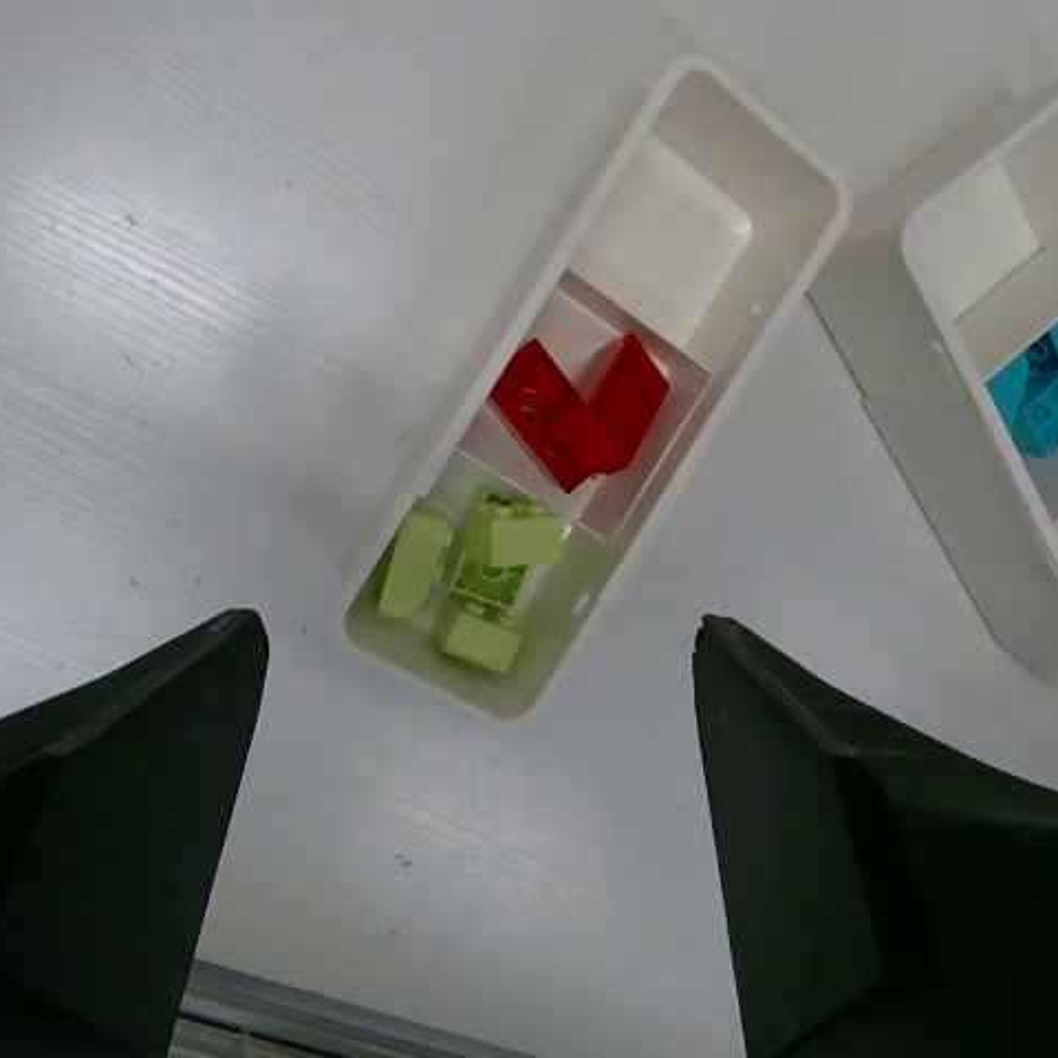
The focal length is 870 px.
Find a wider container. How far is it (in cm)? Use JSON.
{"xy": [708, 225], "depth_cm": 39.9}
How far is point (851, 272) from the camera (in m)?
0.376
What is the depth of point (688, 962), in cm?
49.3
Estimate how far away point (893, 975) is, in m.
0.067
